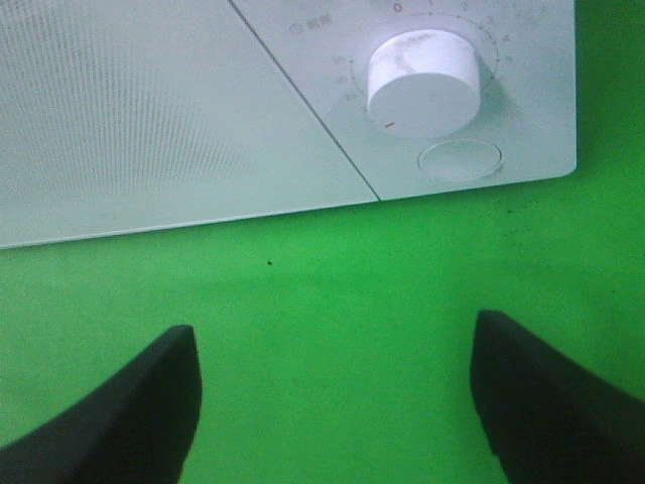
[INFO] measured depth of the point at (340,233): 27 cm
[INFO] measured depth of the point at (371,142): 20 cm
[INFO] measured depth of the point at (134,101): 18 cm
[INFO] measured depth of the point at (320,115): 18 cm
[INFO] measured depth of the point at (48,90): 18 cm
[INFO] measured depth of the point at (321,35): 15 cm
